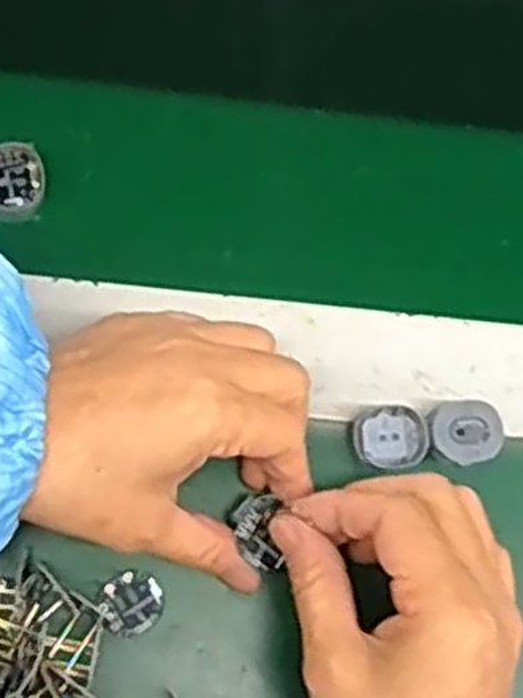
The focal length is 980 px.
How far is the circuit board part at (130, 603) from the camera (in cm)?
37.0
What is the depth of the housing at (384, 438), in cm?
39.3
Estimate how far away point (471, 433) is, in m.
0.389
